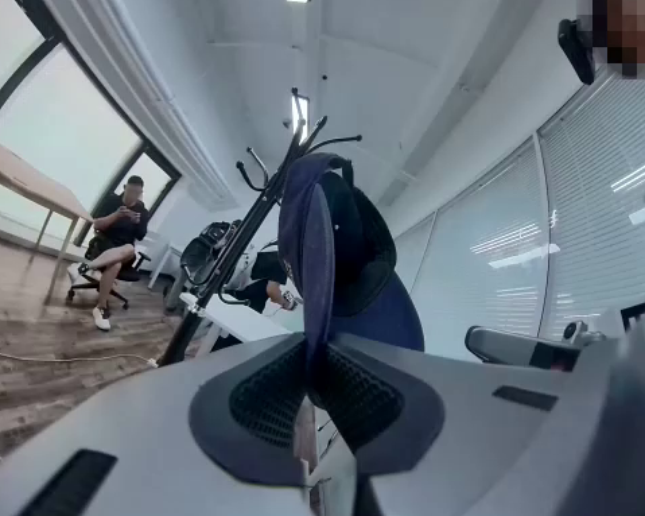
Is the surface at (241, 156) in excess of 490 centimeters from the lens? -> No.
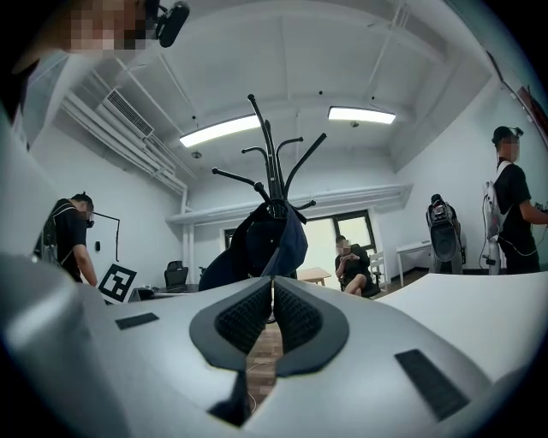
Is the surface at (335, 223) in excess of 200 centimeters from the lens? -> Yes.
